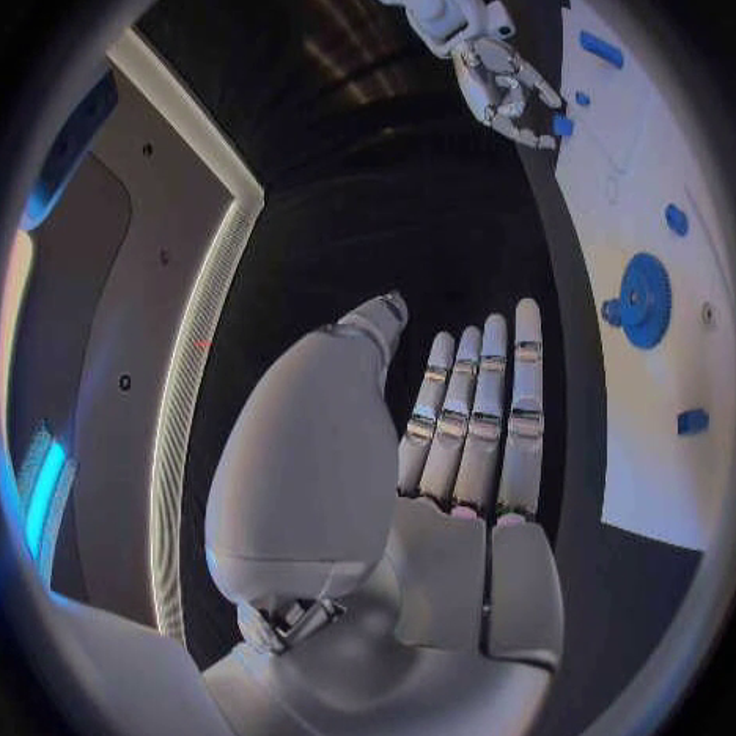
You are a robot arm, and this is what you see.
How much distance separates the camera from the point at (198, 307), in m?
1.134
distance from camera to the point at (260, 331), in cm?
94.5
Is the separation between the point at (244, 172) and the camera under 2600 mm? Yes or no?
yes
